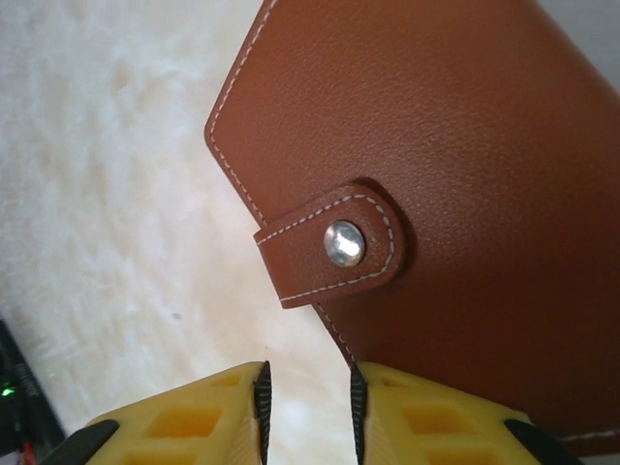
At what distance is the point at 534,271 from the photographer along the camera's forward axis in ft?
0.207

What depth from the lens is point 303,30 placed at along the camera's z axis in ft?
0.258

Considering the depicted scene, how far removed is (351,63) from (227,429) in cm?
7.0

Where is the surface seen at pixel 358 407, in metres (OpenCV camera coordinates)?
(0.011, 0.038, 0.084)

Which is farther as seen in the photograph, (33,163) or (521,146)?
(33,163)

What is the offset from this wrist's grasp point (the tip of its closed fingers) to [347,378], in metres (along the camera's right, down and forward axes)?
(0.010, 0.005, 0.016)

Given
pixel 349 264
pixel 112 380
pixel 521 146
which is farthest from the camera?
pixel 112 380

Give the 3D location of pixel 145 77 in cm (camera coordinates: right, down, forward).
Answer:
(-6.9, -6.7, 15.9)

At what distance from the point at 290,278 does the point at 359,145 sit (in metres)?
0.038

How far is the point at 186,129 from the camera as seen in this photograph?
0.145m

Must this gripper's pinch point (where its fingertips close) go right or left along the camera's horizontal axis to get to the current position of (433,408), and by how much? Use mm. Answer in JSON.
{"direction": "right", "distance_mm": 22}

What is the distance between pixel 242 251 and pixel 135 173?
79 millimetres

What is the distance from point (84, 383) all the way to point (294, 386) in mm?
199

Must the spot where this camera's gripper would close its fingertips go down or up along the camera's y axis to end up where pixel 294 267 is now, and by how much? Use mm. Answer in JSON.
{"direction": "up", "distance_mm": 28}

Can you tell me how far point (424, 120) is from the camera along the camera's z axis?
6.8 centimetres

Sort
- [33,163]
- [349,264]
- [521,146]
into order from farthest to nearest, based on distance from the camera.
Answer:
[33,163] → [349,264] → [521,146]

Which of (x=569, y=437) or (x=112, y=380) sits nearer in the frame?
(x=569, y=437)

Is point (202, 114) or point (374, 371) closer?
point (374, 371)

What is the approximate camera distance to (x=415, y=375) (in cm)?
8.0

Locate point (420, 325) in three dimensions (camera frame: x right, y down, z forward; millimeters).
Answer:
(23, 18, 78)

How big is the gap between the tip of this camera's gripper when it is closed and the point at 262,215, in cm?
4.4

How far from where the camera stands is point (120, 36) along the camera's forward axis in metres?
0.169

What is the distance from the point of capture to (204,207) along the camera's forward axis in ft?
0.470

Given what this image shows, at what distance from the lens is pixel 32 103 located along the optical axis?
253mm

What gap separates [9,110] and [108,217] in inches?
6.92

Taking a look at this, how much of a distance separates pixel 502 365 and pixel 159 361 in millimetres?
158

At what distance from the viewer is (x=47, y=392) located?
31.2 centimetres
